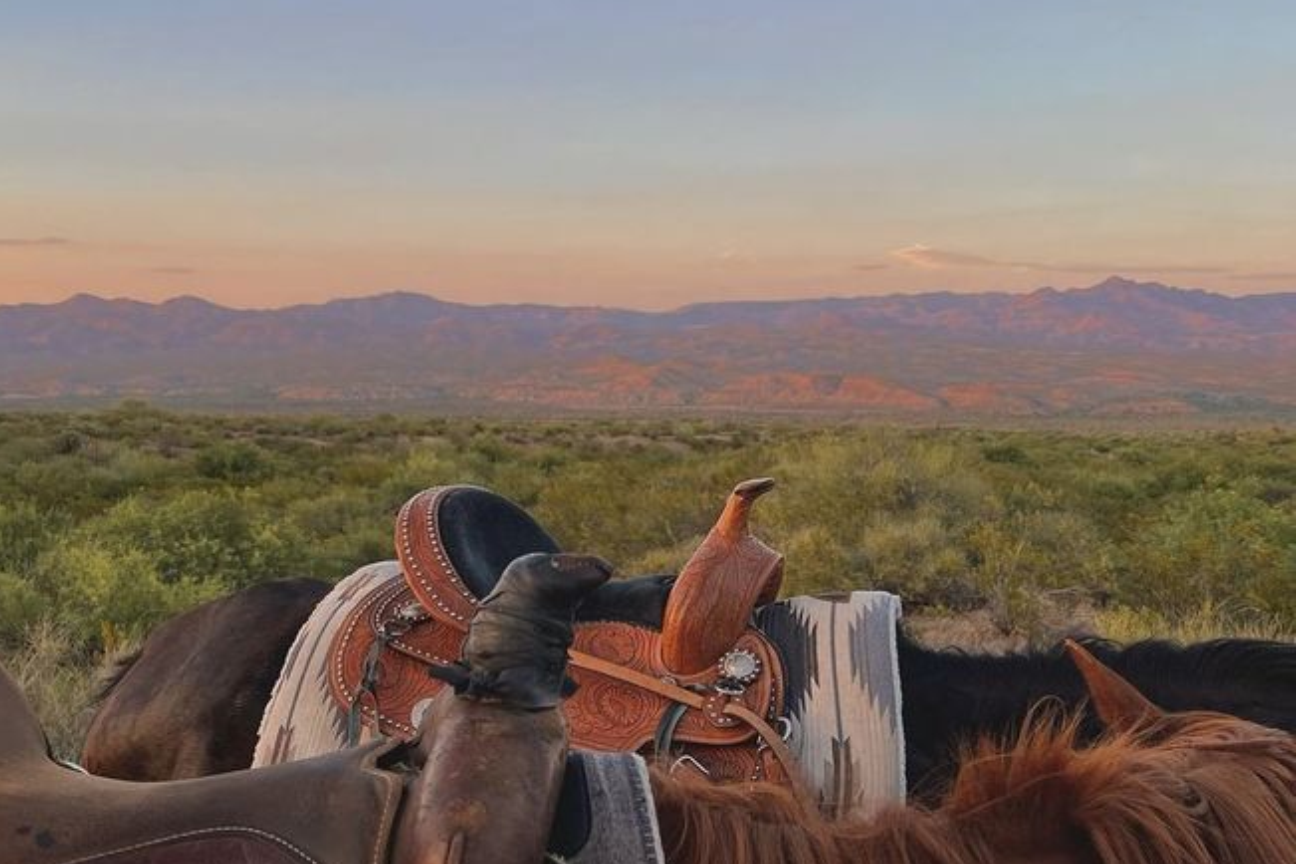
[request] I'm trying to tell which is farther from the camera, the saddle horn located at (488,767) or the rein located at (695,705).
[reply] Probably the rein.
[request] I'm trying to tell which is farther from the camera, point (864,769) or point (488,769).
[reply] Probably point (864,769).
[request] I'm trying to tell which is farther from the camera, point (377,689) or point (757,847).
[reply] Probably point (377,689).
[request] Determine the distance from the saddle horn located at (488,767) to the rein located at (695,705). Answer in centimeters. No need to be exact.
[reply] Roughly 80 centimetres in a straight line.
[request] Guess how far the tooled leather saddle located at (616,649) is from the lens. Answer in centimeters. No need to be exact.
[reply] Its depth is about 187 centimetres.
